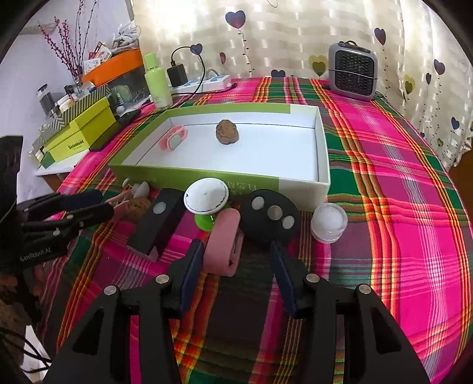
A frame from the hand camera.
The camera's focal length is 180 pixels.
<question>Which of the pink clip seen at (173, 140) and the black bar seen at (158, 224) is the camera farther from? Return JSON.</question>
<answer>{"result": "pink clip"}</answer>
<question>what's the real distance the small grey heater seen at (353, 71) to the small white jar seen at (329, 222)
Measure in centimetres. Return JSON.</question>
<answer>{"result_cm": 37.5}</answer>
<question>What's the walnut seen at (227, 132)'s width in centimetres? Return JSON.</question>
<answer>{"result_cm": 2.7}</answer>
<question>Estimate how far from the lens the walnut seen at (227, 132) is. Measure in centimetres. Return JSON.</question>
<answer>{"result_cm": 21.0}</answer>
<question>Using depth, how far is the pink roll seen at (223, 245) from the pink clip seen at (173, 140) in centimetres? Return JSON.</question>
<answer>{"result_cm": 18.1}</answer>
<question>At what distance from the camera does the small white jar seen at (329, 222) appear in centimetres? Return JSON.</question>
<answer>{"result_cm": 11.8}</answer>
